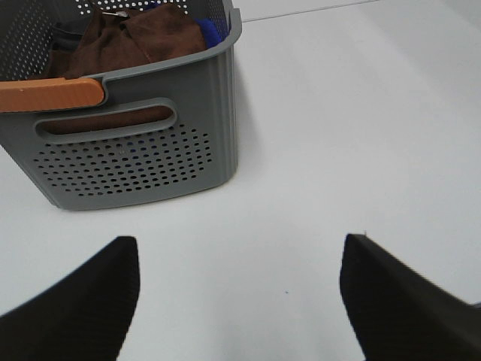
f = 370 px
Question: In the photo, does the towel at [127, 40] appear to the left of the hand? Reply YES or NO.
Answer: YES

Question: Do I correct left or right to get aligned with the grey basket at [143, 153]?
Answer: left

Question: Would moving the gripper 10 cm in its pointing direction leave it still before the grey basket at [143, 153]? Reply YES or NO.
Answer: YES

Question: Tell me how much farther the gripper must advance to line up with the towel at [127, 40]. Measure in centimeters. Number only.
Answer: 38.0

